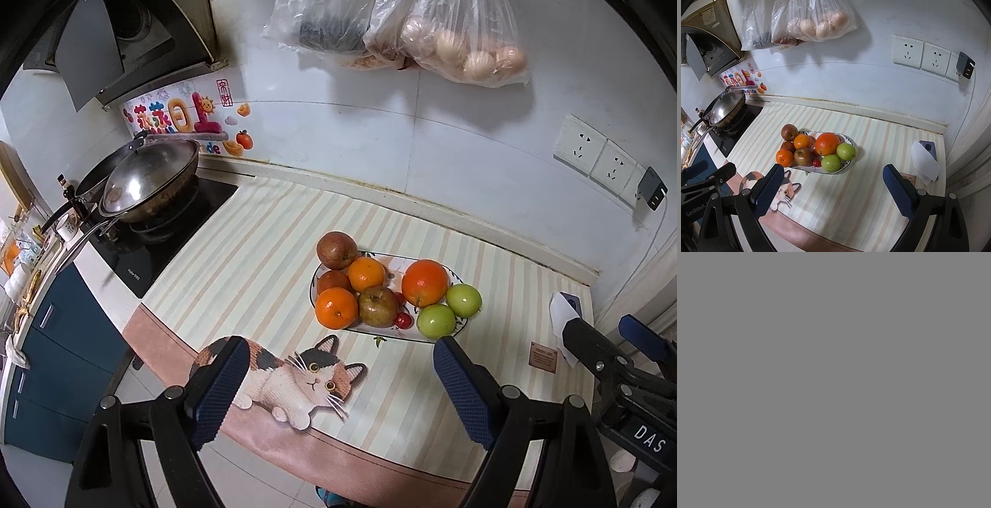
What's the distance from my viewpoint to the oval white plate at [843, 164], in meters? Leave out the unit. 0.384
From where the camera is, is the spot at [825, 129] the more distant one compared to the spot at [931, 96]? yes
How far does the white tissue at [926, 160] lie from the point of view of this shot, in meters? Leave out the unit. 0.325
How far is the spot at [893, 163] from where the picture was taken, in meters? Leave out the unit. 0.377
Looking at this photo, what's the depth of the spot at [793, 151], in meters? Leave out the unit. 0.423
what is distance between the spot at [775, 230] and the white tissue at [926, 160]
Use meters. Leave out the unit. 0.544
